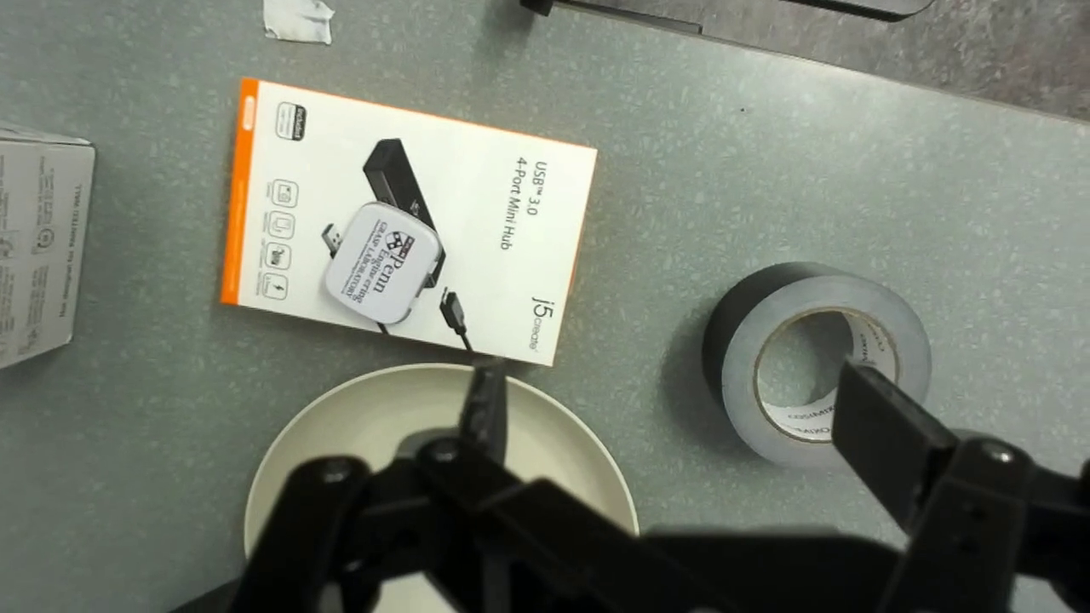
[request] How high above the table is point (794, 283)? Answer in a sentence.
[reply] It's 5.1 centimeters up.
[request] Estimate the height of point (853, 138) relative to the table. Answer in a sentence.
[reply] Its height is 0.0 centimeters.
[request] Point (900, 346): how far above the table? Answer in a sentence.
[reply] Its height is 5.3 centimeters.
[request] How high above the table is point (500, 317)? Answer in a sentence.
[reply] Its height is 4.4 centimeters.
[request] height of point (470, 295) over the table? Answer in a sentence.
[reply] It's 4.4 centimeters up.
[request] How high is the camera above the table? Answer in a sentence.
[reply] It's 39.2 centimeters up.
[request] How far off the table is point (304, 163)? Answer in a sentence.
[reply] Its height is 4.4 centimeters.
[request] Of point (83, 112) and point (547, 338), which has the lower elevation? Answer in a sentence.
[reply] Point (83, 112) is lower.
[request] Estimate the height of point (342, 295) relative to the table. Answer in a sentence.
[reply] Its height is 5.8 centimeters.
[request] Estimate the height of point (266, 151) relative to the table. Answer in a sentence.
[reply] Its height is 4.3 centimeters.
